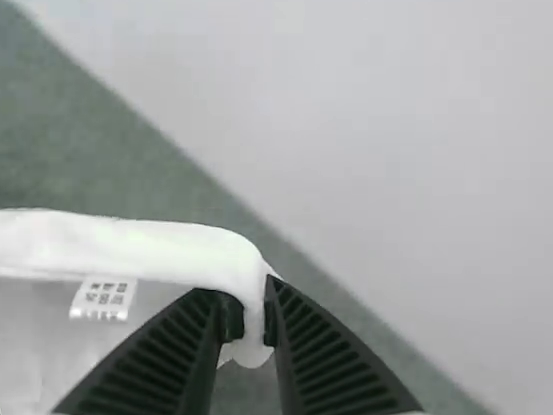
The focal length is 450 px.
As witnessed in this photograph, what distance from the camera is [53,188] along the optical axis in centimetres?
43.1

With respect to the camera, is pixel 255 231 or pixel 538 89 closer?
pixel 538 89

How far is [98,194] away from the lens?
45.4 centimetres

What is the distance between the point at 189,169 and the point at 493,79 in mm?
334

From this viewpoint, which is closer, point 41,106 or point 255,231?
point 41,106

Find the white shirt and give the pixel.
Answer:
[103, 245]

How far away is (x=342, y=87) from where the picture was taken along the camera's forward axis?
441 millimetres

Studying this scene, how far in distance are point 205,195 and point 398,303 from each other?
0.279 m

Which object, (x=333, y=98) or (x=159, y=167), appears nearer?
(x=333, y=98)

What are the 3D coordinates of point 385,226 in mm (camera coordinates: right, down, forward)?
(125, 22, 514)

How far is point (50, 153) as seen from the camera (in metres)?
0.447

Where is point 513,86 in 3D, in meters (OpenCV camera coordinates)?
(0.202, -0.103, 0.384)

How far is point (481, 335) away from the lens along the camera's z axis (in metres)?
0.550

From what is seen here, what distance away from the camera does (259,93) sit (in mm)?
481

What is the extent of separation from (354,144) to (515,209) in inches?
6.74

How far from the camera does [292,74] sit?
0.456m

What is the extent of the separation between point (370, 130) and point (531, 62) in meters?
0.149

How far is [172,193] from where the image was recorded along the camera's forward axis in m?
0.507
